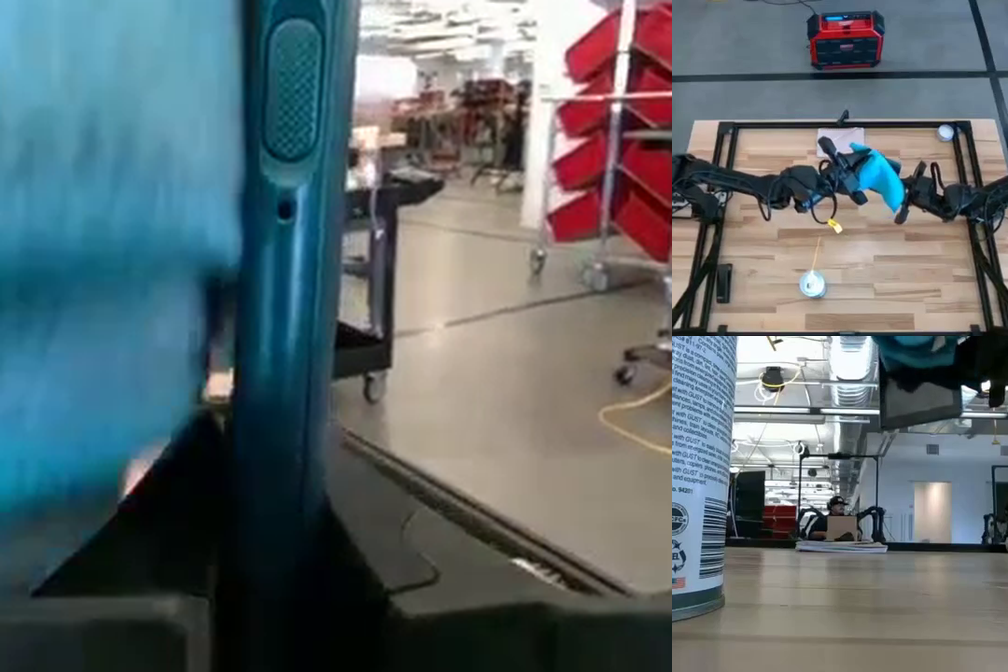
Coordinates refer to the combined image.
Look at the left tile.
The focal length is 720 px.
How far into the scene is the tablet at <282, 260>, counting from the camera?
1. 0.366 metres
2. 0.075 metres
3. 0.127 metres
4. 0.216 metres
2. 0.075 metres
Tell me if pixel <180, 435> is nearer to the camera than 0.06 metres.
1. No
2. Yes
1. No
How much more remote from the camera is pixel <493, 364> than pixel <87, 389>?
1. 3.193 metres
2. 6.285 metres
1. 3.193 metres
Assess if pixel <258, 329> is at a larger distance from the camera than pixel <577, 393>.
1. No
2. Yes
1. No
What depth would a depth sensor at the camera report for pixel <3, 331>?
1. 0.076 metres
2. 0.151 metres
1. 0.076 metres
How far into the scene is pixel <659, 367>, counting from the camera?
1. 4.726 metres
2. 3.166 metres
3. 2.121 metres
2. 3.166 metres
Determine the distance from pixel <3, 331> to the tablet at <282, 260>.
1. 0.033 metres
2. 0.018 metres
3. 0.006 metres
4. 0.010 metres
1. 0.033 metres
